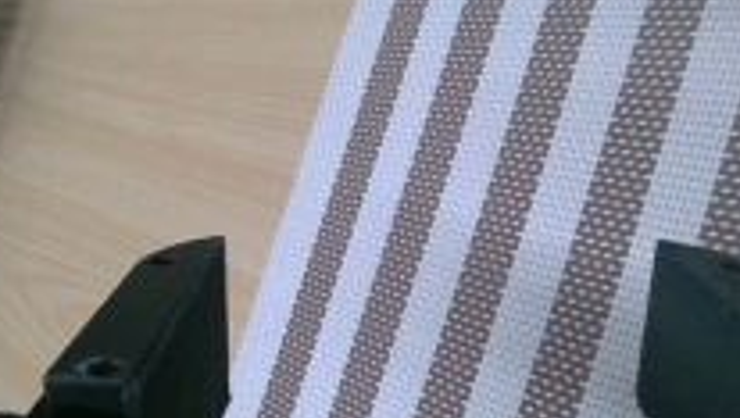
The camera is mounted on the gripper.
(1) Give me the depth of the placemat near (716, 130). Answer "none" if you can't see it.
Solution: 13.6 cm
